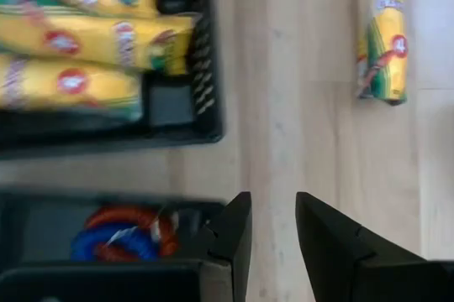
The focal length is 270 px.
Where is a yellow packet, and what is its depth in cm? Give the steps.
Position in the image: (22, 84)
Endpoints: (57, 109), (61, 59)
Apparent span = √((61 − 57)² + (109 − 59)²) = 50 px
True span ≈ 2.7 cm
Depth = focal length × true span / apparent span = 270 × 2.7 / 50 = 14.6 cm
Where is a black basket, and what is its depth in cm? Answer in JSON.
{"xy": [181, 121], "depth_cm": 18.0}
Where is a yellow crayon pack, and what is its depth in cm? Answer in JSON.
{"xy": [39, 28], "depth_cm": 12.5}
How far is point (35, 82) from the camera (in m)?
0.14
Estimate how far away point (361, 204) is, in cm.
20.3
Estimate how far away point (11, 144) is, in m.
0.17
